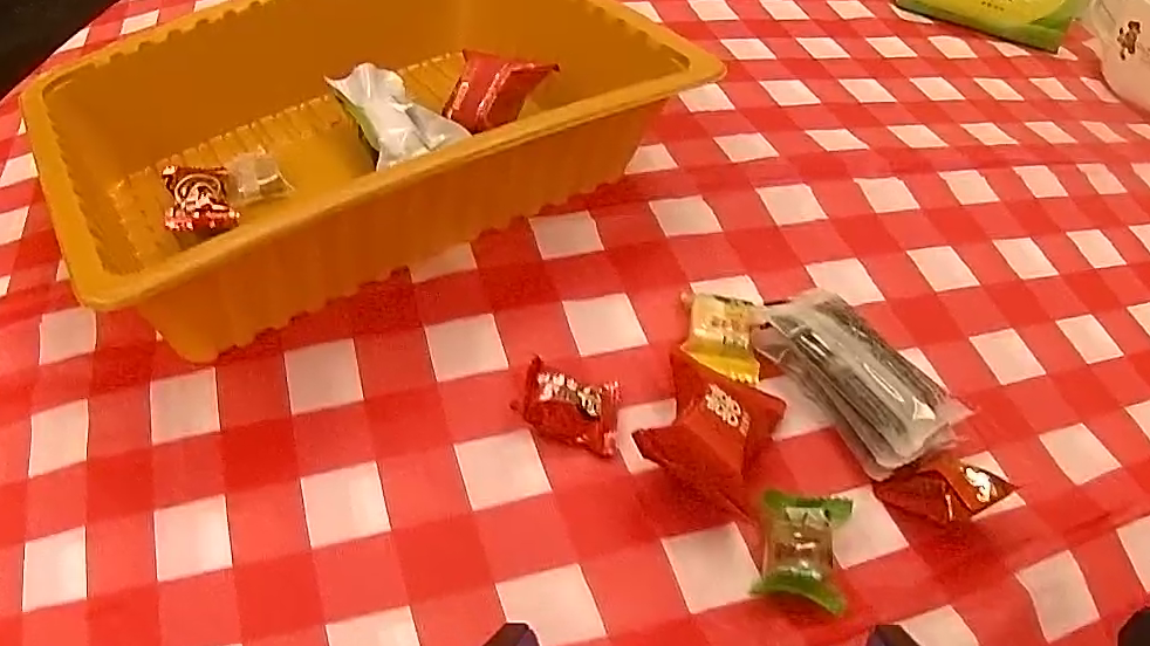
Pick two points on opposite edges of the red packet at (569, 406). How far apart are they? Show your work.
Real size ≈ 3.5 cm
Edge pixels: (521, 390), (617, 423)
Size in pixels = √((617 − 521)² + (423 − 390)²) = 102 px
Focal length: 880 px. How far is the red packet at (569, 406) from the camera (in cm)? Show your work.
Distance from the camera = focal length × real size ÷ size in pixels = 880 × 3.5 ÷ 102 = 30.2 cm
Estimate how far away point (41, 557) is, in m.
0.237
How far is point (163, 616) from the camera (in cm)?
23.7
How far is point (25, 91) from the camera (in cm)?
29.5
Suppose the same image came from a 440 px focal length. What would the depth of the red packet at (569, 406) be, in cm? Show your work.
Distance from the camera = focal length × real size ÷ size in pixels = 440 × 3.5 ÷ 102 = 15.1 cm
